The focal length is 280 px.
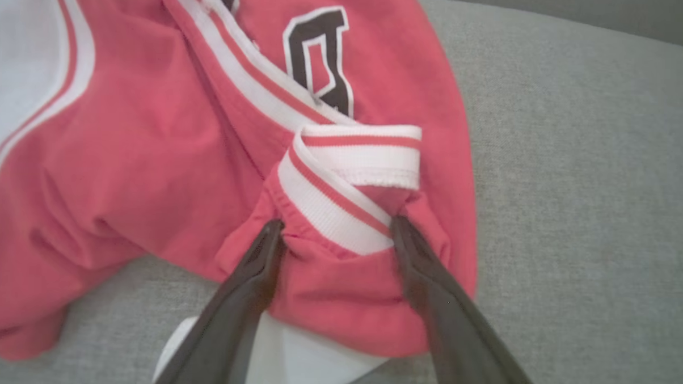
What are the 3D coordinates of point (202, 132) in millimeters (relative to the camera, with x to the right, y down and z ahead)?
(-50, -22, 100)

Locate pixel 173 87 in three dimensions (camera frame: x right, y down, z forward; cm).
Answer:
(-6.5, -4.0, 10.5)

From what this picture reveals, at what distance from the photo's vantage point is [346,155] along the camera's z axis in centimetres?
9.1

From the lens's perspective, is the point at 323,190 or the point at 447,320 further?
the point at 323,190

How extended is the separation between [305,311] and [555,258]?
0.331 ft

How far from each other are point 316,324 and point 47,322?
100 millimetres

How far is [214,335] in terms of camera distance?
2.34 inches

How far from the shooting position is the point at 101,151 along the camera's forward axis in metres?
0.088

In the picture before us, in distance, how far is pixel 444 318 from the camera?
67 millimetres

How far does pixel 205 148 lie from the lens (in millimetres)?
97

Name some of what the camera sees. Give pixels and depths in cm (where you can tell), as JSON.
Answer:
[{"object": "striped ribbed cuff", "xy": [359, 156]}, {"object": "grey sofa cushion", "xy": [569, 156], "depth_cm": 12.6}, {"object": "red-and-white garment", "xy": [172, 156], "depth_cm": 9.1}]

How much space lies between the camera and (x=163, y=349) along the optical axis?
9.2 centimetres

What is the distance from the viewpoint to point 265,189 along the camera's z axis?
0.098m

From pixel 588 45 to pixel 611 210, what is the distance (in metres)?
0.103

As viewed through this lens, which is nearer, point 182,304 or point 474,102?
point 182,304

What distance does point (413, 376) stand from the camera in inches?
3.70

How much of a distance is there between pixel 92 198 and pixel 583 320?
0.180 metres

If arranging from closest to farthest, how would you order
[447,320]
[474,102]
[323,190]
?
[447,320] → [323,190] → [474,102]
